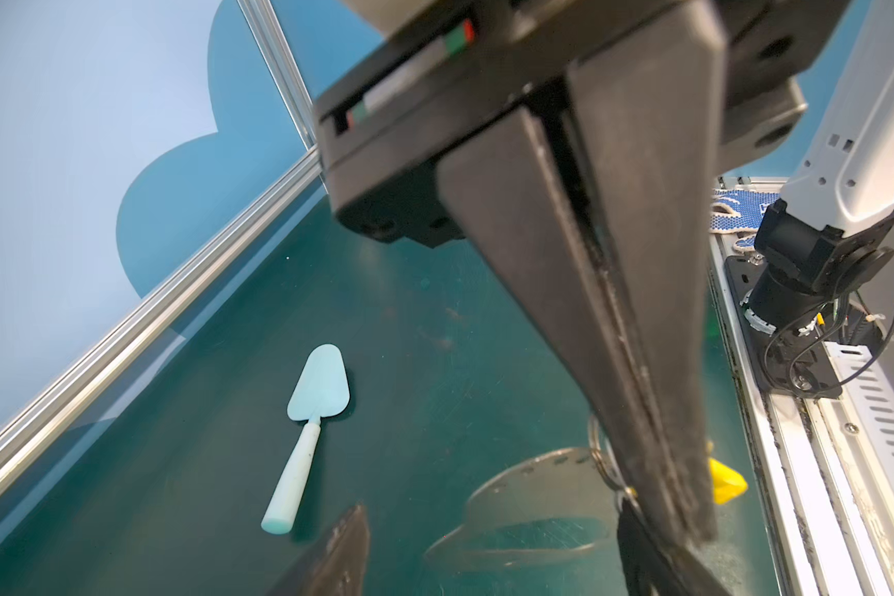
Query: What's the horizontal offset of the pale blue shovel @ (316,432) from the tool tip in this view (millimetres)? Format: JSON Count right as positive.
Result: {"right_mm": -183}
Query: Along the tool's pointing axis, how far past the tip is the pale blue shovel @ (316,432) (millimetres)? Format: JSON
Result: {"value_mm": 232}
